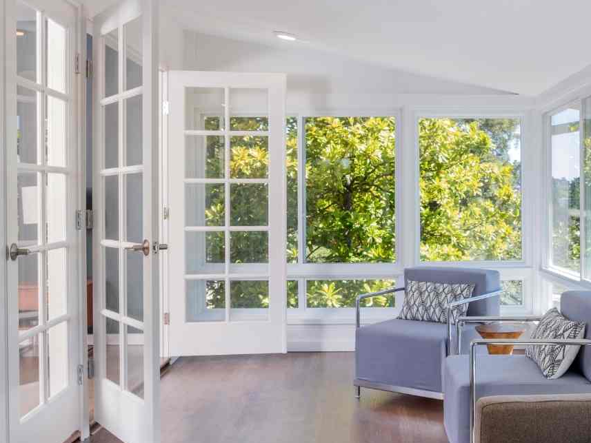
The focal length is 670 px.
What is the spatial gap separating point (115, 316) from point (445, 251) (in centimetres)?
313

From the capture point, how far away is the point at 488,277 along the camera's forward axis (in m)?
4.34

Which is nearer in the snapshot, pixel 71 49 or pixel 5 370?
pixel 5 370

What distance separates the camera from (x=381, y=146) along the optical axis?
5.76 metres

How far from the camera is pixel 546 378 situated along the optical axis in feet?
9.33

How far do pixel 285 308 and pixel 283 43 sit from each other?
7.36 feet

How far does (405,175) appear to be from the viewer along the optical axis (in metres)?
5.68

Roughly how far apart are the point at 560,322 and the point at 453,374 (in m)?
0.56

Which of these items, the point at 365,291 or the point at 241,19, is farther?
the point at 365,291

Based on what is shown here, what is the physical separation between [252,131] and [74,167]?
1888 millimetres

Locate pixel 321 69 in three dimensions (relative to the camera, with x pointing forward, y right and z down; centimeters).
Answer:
(576, 23, -132)

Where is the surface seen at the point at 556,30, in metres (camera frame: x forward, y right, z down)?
(3.42, 1.40, -1.03)

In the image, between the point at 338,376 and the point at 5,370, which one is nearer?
the point at 5,370

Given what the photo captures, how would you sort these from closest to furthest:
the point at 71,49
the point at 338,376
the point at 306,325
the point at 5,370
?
1. the point at 5,370
2. the point at 71,49
3. the point at 338,376
4. the point at 306,325

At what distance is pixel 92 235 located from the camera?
378 cm

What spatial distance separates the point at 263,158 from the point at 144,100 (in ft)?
7.26

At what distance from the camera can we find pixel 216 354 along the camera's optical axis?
5.20 metres

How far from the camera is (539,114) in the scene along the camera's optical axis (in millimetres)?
5402

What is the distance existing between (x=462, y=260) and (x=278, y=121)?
201 centimetres

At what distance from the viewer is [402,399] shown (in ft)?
13.8

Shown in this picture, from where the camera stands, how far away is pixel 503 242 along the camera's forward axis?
565 centimetres

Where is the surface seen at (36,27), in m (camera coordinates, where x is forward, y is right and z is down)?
(3.22, -1.16, -0.89)

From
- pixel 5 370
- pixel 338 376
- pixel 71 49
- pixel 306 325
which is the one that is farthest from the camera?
pixel 306 325
